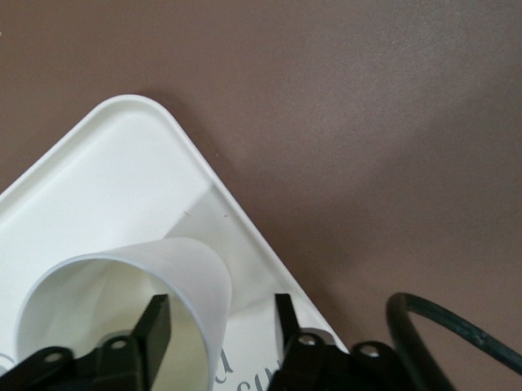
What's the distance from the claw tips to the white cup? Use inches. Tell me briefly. My estimate: 2.6 inches.
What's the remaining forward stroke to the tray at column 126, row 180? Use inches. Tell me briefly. 1.9 inches more.
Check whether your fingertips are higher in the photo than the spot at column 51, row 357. Yes.
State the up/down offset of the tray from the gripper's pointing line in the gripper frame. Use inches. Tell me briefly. Estimate: 2.3 inches up.
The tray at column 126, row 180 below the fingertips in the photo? No.
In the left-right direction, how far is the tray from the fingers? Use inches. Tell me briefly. Just about 2.3 inches left.
